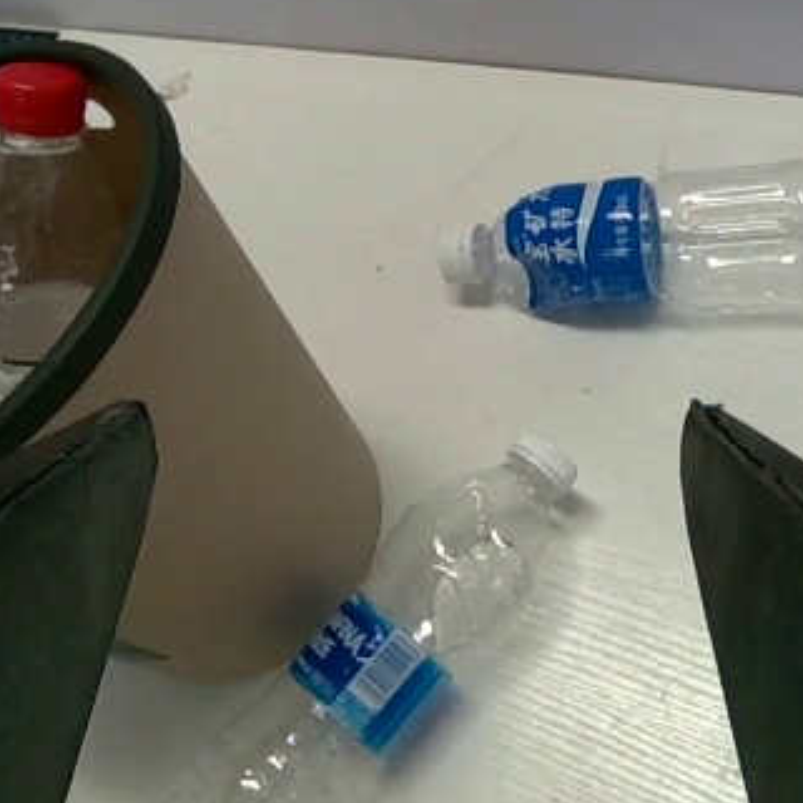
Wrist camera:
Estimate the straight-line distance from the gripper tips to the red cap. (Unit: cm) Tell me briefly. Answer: The straight-line distance between the gripper tips and the red cap is 26 centimetres.
